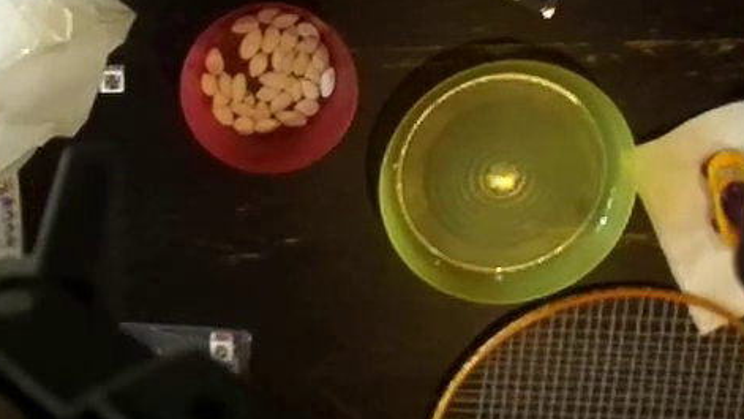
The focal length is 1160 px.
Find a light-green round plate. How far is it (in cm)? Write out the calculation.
Location: (507, 192)
Edge pixels: (379, 181), (632, 181)
Size in pixels = 632 - 379 = 253 px
Physical size ≈ 18.2 cm
Depth = focal length * physical size / size in pixels = 1160 * 18.2 / 253 = 83.4 cm
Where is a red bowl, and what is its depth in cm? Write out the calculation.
Location: (277, 152)
Edge pixels: (179, 87), (357, 87)
Size in pixels = 357 - 179 = 178 px
Physical size ≈ 12.7 cm
Depth = focal length * physical size / size in pixels = 1160 * 12.7 / 178 = 82.8 cm
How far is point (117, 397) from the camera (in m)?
0.093
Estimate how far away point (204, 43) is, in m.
0.818
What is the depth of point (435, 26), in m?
0.819
